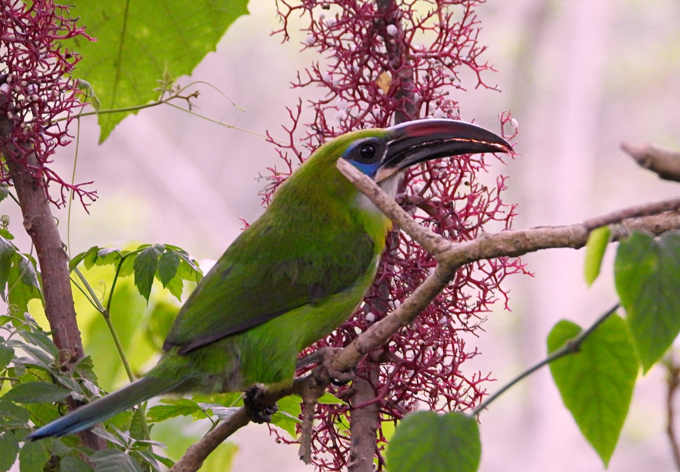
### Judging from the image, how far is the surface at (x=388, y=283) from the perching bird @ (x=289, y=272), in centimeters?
Best guess: 8.3 centimeters.

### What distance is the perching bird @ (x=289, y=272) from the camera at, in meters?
Somewhere near 0.709 meters.

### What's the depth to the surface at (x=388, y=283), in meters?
Approximately 0.651 meters.

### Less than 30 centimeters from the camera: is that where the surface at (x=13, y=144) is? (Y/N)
N

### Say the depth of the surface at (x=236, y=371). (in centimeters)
That's 67.5 centimeters.

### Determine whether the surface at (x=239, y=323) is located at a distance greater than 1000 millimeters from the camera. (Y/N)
N

